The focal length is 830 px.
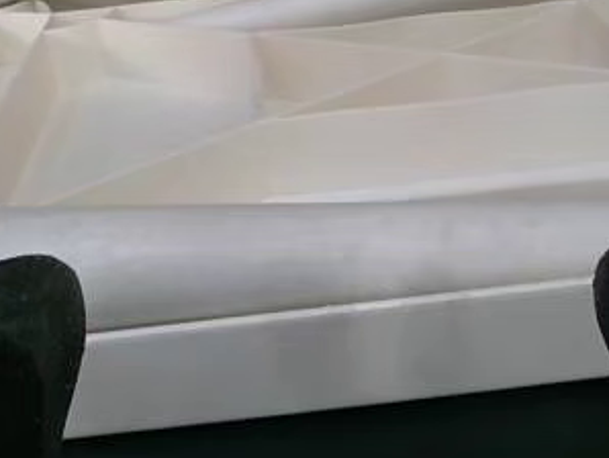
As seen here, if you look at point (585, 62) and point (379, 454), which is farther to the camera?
point (585, 62)

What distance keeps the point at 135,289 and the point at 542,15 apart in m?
0.28

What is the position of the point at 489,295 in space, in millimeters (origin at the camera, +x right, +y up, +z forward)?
(49, -18, 225)

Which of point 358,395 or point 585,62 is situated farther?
point 585,62

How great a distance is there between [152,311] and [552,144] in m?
0.18

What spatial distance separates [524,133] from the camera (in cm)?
32.7

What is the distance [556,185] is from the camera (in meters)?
0.32

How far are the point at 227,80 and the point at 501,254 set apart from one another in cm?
21.5

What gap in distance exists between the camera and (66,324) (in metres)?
0.09

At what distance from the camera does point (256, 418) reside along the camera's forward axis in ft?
0.79

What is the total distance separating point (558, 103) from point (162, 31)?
0.20 metres

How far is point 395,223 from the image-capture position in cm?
23.1

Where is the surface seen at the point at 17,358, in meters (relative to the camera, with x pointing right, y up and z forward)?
(-0.027, -0.012, 0.079)

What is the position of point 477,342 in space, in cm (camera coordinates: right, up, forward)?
(4.7, -3.1, 23.1)

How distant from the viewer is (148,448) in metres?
0.24

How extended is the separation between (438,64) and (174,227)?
18.6 centimetres

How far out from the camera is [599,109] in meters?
0.33

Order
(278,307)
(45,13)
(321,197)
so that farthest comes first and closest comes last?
(45,13) → (321,197) → (278,307)

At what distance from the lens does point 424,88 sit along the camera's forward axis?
1.192ft

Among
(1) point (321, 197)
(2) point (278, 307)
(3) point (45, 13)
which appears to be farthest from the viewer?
(3) point (45, 13)

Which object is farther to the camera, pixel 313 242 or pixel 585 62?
pixel 585 62

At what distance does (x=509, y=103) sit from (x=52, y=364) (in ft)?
0.90

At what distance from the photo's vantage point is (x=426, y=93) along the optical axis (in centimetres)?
36.1
